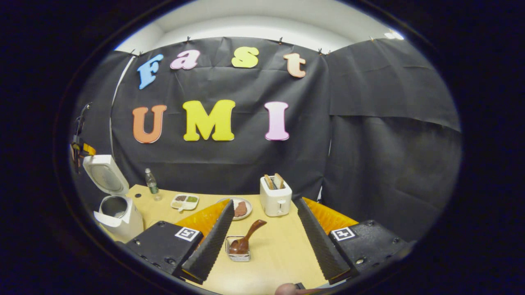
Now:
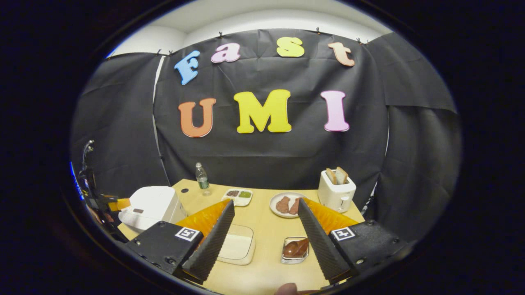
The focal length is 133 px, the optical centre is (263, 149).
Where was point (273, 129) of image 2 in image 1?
[217, 137]
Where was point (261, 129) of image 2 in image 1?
[205, 137]
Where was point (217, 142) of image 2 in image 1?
[165, 148]
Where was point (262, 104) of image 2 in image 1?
[208, 113]
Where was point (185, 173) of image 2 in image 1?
[136, 178]
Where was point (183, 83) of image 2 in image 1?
[140, 88]
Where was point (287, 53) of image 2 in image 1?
[240, 63]
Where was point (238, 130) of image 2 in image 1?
[185, 138]
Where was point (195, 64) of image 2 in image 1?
[155, 69]
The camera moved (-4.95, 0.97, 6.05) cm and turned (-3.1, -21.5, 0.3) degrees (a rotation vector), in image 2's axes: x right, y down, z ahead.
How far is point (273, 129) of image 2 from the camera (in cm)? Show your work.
Same point in image 1: (217, 137)
Lens distortion: small
Corrected for the turn = (217, 137) rotated by (3.1, 21.5, -0.3) degrees = (268, 131)
Shift in x = 268 − 273 = -5 px, too small to triangulate
Depth ≈ 81.7 cm
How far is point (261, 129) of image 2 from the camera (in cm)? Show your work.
Same point in image 1: (205, 137)
Lens distortion: small
Corrected for the turn = (205, 137) rotated by (3.1, 21.5, -0.3) degrees = (258, 131)
Shift in x = 258 − 261 = -3 px, too small to triangulate
Depth ≈ 82.3 cm
